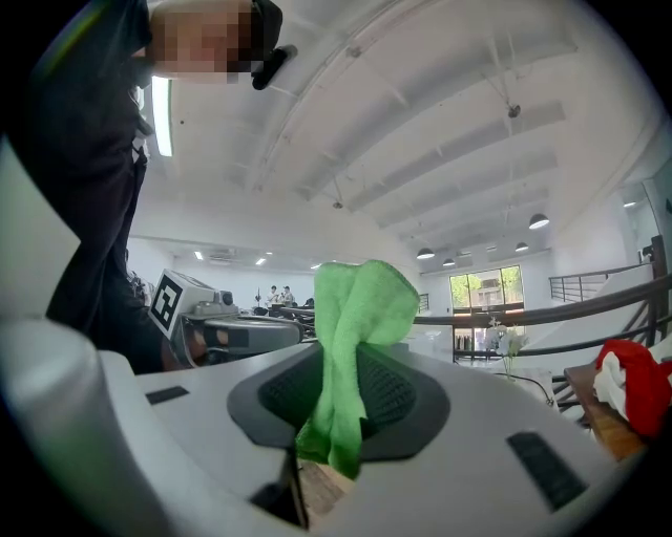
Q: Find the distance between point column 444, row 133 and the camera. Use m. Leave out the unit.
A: 2.02
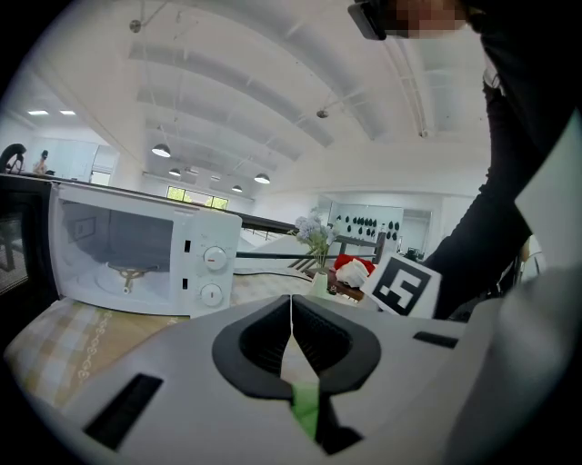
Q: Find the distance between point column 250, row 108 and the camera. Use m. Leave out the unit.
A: 2.64
